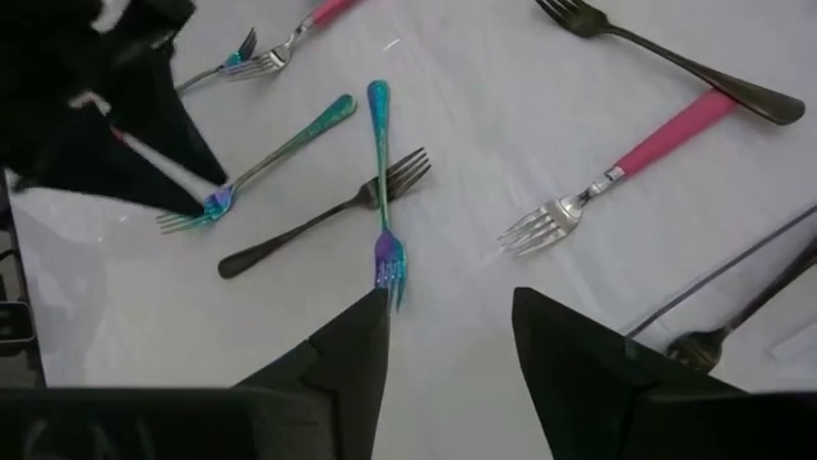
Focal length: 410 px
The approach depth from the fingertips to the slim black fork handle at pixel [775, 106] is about 0.181 m.
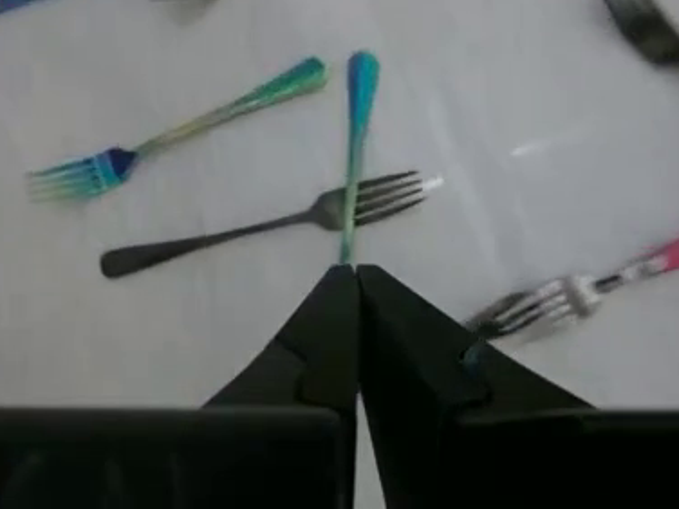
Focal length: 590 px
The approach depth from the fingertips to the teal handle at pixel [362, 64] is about 0.281 m.
